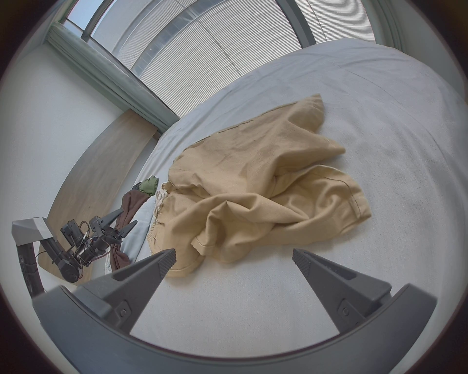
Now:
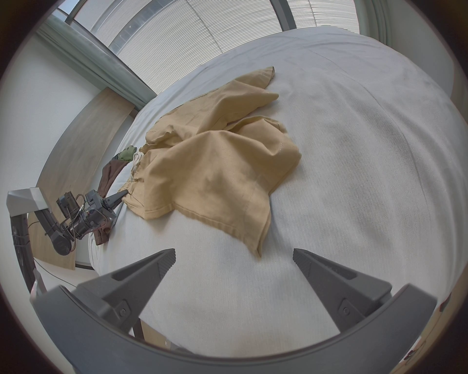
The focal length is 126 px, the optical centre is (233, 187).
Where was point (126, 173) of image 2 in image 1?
[147, 210]
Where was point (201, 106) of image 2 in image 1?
[233, 143]
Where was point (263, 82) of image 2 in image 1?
[317, 119]
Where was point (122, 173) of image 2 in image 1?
[143, 209]
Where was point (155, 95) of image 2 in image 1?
[178, 118]
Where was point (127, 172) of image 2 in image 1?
[149, 209]
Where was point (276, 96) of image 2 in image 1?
[344, 150]
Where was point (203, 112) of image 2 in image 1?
[237, 154]
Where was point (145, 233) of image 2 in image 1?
[170, 296]
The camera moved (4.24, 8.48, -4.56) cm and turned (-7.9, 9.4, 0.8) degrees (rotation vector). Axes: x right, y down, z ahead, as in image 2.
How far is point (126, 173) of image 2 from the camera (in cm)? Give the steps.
In image 1: (147, 210)
Lens distortion: too large to triangulate
Estimated depth ≈ 37.3 cm
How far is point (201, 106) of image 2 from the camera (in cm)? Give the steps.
In image 1: (233, 143)
Lens distortion: too large to triangulate
Estimated depth ≈ 30.4 cm
